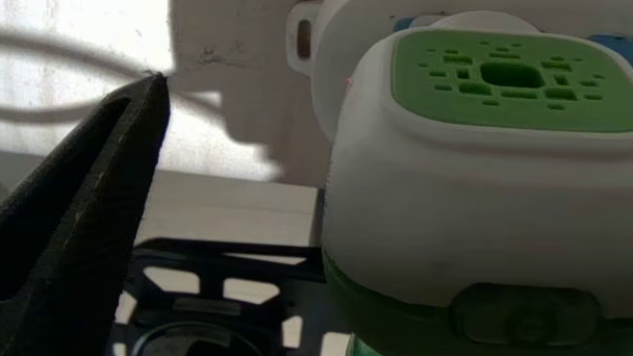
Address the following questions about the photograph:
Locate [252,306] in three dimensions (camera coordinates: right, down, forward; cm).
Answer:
(-4.0, 8.3, 45.0)

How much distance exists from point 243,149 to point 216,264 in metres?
0.236

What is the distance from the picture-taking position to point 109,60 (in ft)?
0.662

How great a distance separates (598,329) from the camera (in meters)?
0.087

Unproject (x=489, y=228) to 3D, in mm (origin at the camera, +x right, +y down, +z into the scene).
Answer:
(22, 6, 83)

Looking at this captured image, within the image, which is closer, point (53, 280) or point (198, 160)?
point (53, 280)

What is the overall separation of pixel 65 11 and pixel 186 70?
3.7cm

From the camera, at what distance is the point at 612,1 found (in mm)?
148

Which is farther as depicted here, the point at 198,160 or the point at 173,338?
the point at 173,338

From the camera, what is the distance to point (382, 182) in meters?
0.081

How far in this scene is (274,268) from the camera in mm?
434

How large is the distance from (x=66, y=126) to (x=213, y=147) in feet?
0.150

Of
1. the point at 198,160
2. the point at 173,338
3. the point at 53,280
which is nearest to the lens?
the point at 53,280

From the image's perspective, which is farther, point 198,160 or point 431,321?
point 198,160

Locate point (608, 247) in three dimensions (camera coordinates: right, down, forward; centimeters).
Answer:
(3.7, 0.9, 8.4)

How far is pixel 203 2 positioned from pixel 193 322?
0.290 metres

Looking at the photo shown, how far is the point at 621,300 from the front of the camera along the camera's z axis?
0.282 ft

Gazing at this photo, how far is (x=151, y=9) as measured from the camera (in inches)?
7.50

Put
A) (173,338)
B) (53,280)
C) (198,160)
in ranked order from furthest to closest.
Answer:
(173,338) → (198,160) → (53,280)

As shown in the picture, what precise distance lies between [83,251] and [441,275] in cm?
4.5

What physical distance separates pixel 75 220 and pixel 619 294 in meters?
0.070

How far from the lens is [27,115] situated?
0.711 ft

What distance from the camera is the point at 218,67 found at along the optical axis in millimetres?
198
